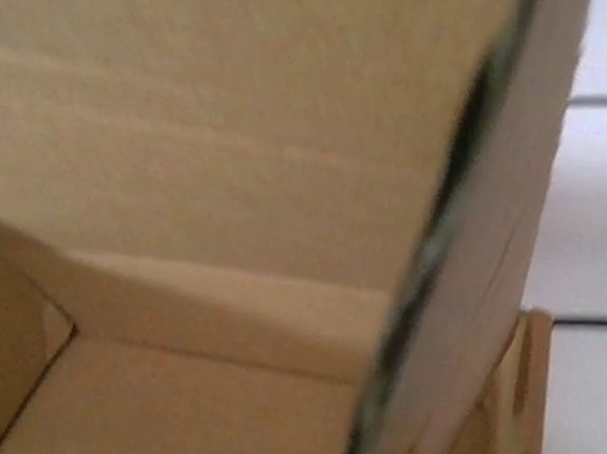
[request] camera to the point at x=158, y=440 longer than camera to the point at x=547, y=211?
[reply] no
[request] Looking at this photo, what's the depth of the point at x=242, y=383? (in centimeters) Tell me briefly.
[reply] Approximately 21.4 cm.
[request] How far from the camera would you say the point at x=47, y=429 is? (in centimeters) Tell me briefly.
[reply] Estimated at 21.3 cm.
[request] What's the range from the camera to the point at x=17, y=299? (in centimeters) Tell me briefly.
[reply] The depth is 20.8 cm.
[request] the depth at the point at x=237, y=340? (in centimeters) Tell me briefly.
[reply] I'd say 20.3 cm.
